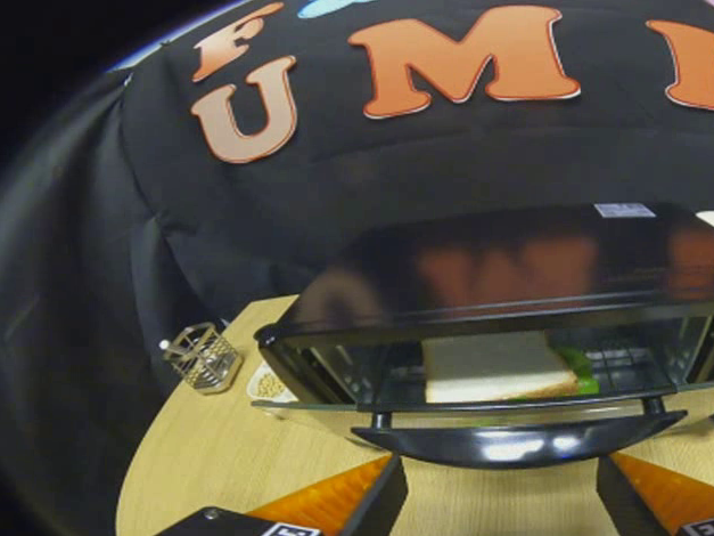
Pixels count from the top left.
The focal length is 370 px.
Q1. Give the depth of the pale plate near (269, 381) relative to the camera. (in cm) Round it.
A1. 55 cm

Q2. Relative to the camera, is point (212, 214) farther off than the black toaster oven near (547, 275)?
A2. Yes

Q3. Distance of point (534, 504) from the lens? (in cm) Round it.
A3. 22 cm

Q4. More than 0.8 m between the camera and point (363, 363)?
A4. No

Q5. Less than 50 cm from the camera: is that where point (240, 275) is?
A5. No

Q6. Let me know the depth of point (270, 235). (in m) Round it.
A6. 0.87 m

